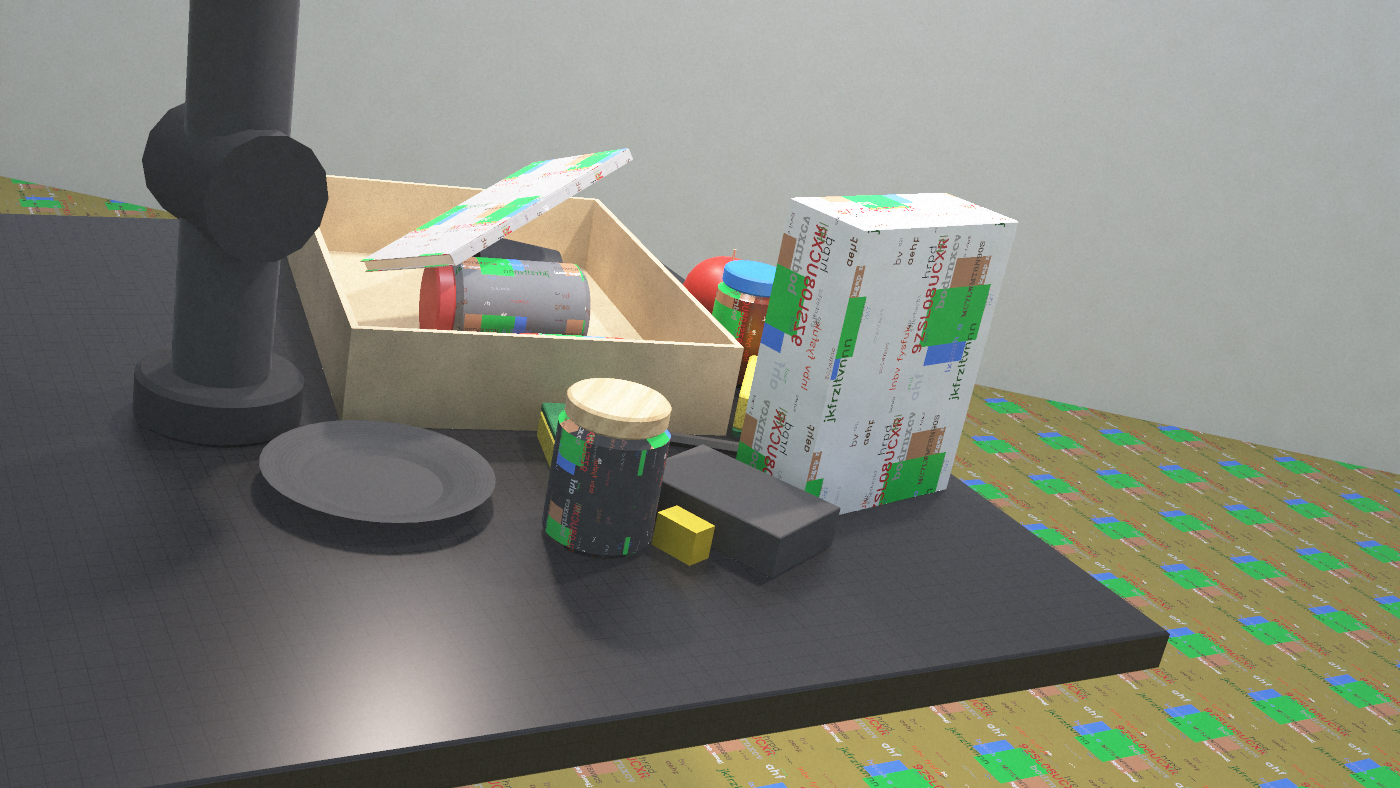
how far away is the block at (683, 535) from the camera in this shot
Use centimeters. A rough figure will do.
about 96 cm
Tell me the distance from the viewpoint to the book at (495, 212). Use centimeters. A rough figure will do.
about 122 cm
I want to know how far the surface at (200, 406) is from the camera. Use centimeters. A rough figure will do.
about 97 cm
